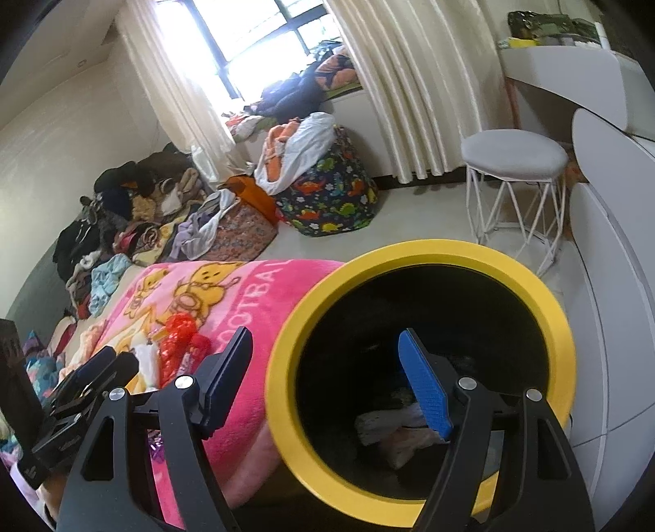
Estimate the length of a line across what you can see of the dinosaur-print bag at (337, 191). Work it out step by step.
Physical size ≈ 50.0 cm
Endpoints: (300, 232), (362, 164)
Apparent size = sqrt((362 - 300)^2 + (232 - 164)^2) = 92 px
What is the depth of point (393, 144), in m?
1.081
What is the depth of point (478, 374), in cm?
27.6
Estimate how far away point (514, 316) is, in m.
0.197
